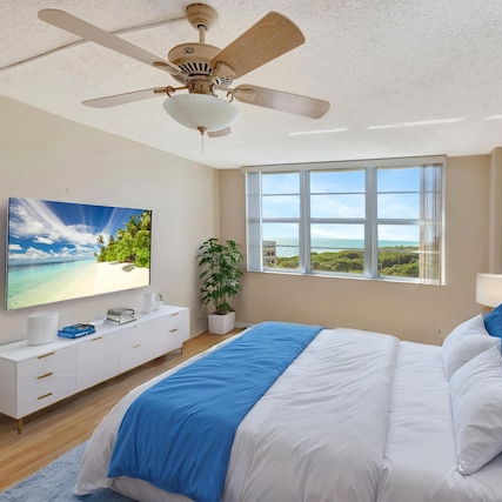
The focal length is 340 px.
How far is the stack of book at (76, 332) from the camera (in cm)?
291.7
